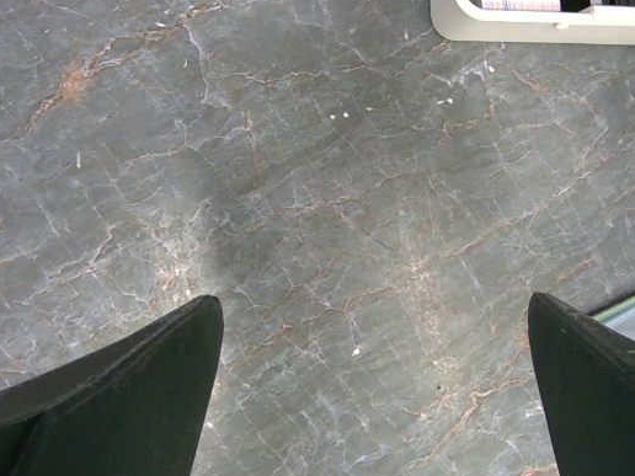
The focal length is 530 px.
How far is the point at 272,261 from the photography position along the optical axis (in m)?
0.29

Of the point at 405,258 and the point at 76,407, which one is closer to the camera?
the point at 76,407

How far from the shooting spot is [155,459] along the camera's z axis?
0.11 meters

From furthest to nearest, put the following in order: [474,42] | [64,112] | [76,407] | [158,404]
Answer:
[474,42], [64,112], [158,404], [76,407]

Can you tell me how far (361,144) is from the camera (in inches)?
11.54

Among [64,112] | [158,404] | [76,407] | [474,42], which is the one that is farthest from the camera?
[474,42]

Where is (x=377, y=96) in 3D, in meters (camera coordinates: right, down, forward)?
(0.033, -0.078, 0.292)

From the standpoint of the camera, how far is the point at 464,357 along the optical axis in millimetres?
312

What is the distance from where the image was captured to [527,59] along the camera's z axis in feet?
0.98

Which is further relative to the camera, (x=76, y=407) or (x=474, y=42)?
(x=474, y=42)

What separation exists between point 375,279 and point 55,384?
0.22m

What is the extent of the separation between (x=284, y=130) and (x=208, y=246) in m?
0.07

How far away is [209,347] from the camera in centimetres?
14.1

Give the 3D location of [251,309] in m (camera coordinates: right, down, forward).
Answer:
(-0.035, 0.039, 0.294)

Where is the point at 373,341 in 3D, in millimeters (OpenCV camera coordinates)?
(33, 59, 304)

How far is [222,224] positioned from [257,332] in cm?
6.2

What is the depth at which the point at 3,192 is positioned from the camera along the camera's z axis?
275 millimetres

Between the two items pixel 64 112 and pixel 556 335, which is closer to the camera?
pixel 556 335

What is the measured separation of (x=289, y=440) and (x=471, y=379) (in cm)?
11.3

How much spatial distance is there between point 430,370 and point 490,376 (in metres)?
0.04

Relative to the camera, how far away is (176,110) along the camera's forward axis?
0.28 metres

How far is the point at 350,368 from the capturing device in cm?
30.4

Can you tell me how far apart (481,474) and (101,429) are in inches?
11.56
